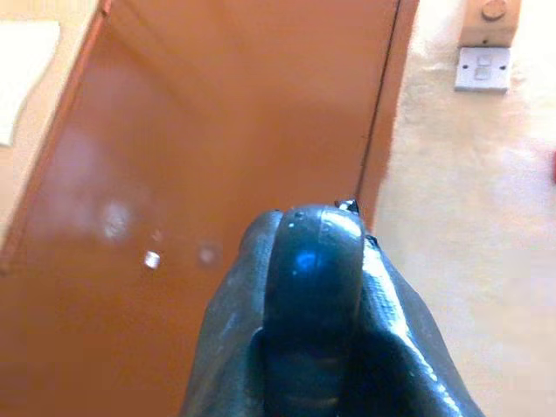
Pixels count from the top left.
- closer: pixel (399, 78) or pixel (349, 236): Pixel (349, 236).
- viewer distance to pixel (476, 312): 23.3 in.
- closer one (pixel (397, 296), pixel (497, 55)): Pixel (397, 296).
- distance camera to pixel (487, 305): 23.2 in.
